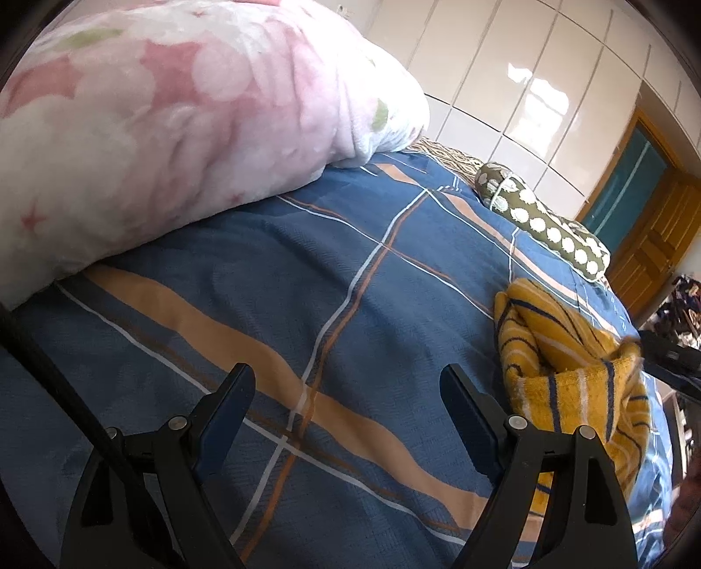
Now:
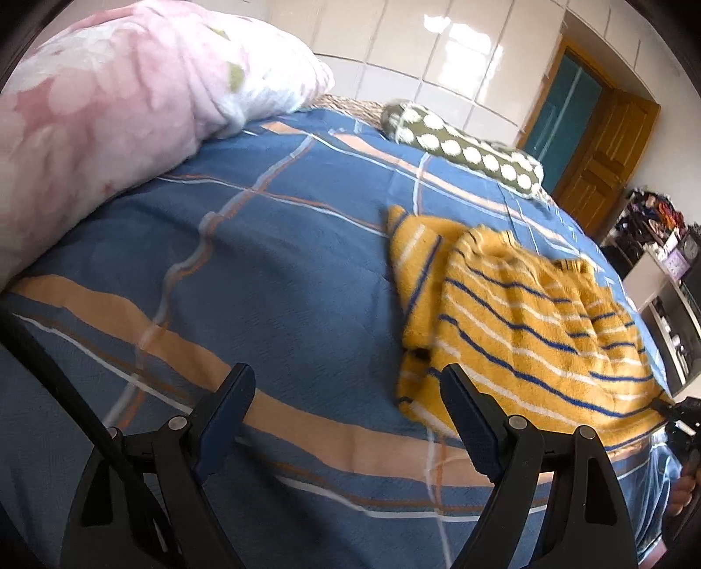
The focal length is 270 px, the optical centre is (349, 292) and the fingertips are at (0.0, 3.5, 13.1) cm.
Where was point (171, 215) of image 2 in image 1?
[310, 254]
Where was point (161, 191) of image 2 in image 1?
[292, 220]
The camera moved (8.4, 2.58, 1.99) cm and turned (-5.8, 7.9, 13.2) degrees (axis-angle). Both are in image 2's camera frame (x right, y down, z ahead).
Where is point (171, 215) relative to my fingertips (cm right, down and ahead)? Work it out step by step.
Match in image 1: (310, 254)
Lens distortion: too large to triangulate
Estimated depth ≈ 19.1 cm
Right of the camera ≈ -15.5 cm
Down from the camera ≈ -6.7 cm
From the fingertips = (right, down, depth) − fingertips = (-15.5, -6.7, 19.1) − (0.0, 3.5, 13.1) = (-15.5, -10.2, 6.0) cm
Between the fingers? no
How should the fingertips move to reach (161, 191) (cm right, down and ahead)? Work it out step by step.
Match in image 1: (292, 220)
Lens distortion: too large to triangulate
Estimated depth ≈ 20.7 cm
Right of the camera ≈ -18.8 cm
Down from the camera ≈ -10.0 cm
From the fingertips = (right, down, depth) − fingertips = (-18.8, -10.0, 20.7) − (0.0, 3.5, 13.1) = (-18.8, -13.5, 7.6) cm
Between the fingers? no
